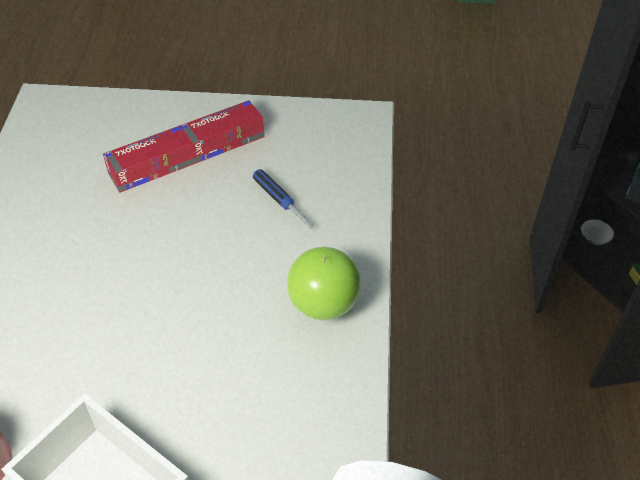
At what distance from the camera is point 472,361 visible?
1.987m

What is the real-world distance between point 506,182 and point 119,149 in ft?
4.992

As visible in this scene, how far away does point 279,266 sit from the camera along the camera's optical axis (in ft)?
3.265

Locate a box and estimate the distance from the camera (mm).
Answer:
[184, 145], 1074 mm

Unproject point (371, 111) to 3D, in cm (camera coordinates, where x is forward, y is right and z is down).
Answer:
(117.5, 7.3, -18.1)

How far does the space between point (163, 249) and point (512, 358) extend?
120.9 cm

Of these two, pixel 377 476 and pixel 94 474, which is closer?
pixel 377 476

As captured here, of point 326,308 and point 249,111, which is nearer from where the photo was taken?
point 326,308

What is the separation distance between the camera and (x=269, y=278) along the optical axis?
3.226ft

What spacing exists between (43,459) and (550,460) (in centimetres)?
131.2

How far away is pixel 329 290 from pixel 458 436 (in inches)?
42.71

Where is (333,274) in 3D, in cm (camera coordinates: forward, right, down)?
(89.5, 1.4, 3.7)

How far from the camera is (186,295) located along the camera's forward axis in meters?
0.967

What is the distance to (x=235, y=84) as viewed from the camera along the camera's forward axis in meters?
2.640

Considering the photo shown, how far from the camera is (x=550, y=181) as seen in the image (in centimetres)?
202.7

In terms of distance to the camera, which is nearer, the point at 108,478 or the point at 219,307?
the point at 108,478

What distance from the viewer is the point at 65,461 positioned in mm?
830

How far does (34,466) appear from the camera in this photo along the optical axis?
79.2 centimetres
